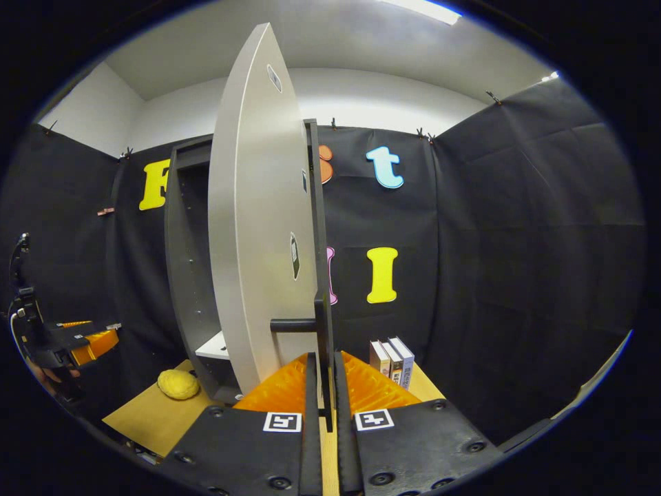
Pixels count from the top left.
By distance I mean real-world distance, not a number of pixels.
[request] I'd like to know the distance between pixel (234, 264) and pixel (319, 111).
[reply] 51.9 inches
[request] Estimate depth: pixel (405, 234).
[reply] 41.8 inches
[request] Which object, pixel (413, 341) or pixel (234, 264), has more distance to the camera?
[reply] pixel (413, 341)
[request] Camera distance of pixel (319, 111)?
[reply] 41.7 inches
[request] Quick one: depth of pixel (378, 200)?
[reply] 41.0 inches
